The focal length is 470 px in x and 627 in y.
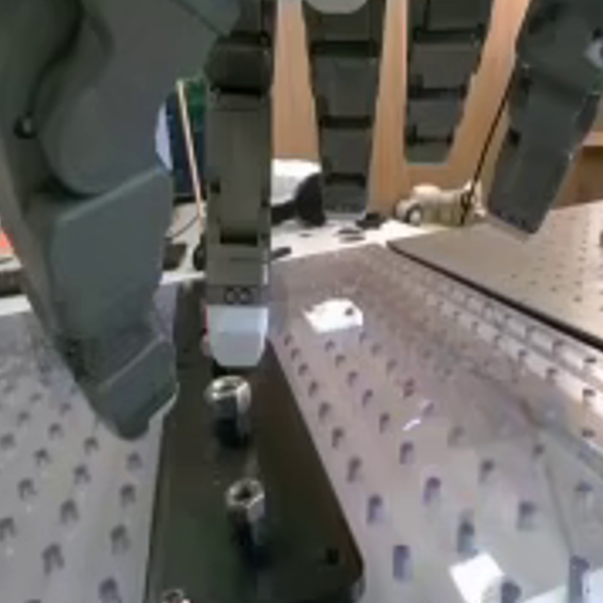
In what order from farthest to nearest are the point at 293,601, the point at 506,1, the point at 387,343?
the point at 506,1
the point at 387,343
the point at 293,601

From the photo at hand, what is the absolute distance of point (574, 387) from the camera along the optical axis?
0.234 metres

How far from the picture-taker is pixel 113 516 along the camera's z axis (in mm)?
195

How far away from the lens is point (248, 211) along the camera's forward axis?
0.139 m

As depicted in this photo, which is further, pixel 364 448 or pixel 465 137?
pixel 465 137

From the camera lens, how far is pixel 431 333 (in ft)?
1.050

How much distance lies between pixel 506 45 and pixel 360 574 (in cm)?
335.9

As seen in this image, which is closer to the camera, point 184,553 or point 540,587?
point 540,587

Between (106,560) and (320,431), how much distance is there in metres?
0.103

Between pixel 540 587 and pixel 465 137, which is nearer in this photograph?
pixel 540 587

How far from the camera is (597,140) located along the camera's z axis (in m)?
2.561

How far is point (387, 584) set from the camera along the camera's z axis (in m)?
0.147

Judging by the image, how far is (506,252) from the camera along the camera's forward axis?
483 mm

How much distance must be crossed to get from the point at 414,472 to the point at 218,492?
0.082 metres

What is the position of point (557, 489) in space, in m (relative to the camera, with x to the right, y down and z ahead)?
(0.099, 0.055, 0.172)

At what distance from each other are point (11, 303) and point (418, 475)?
3.011 feet

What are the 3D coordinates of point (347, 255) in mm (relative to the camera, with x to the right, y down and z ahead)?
(55, -41, 554)

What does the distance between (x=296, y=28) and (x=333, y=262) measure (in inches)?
94.37

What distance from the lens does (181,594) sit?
0.143 metres

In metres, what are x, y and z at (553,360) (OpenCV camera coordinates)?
(0.146, 0.026, 0.262)

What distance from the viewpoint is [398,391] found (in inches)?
10.04

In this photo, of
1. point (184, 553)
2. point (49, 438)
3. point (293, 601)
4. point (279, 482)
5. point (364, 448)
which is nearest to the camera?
point (293, 601)
